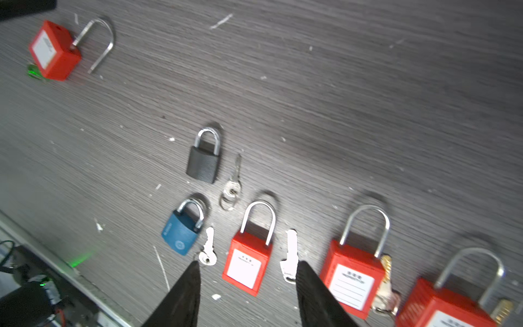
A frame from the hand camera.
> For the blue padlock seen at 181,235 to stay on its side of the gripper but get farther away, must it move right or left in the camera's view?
Left.
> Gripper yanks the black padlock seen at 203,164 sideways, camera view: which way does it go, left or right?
Right.
